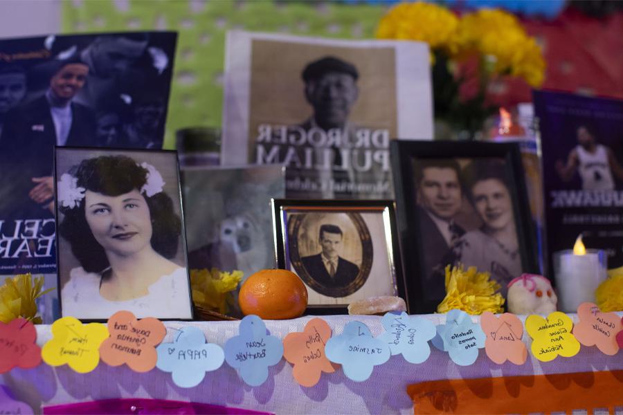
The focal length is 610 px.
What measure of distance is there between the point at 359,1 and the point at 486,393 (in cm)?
108

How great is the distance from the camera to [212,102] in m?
1.41

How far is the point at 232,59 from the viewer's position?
3.51 ft

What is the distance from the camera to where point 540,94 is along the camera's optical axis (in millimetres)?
1067

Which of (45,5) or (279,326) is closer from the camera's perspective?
(279,326)

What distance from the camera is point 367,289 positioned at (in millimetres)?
780

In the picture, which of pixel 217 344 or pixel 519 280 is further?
pixel 519 280

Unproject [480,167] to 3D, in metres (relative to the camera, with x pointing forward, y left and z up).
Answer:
(0.92, -0.26, 0.06)

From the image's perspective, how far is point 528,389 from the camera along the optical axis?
2.28 ft

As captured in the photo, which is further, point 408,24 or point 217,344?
point 408,24

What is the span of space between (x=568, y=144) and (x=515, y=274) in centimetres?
31

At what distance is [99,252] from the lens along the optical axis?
706mm

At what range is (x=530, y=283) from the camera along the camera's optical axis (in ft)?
2.57

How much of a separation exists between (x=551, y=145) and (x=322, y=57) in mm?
429

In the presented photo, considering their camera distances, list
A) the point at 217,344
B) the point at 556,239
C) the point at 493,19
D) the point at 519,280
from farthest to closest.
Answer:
the point at 493,19 → the point at 556,239 → the point at 519,280 → the point at 217,344

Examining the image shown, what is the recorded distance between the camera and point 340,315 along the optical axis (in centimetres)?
70

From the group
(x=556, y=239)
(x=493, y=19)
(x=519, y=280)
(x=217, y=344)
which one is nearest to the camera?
(x=217, y=344)

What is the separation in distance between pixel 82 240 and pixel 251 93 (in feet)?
1.49

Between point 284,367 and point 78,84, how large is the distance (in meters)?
0.56

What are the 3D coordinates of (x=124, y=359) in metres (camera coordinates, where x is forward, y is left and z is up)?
(0.59, 0.18, -0.15)

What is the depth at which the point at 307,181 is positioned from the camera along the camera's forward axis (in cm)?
103

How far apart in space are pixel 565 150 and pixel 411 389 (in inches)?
23.1

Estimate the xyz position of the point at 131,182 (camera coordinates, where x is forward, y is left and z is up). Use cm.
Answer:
(75, 22, 3)
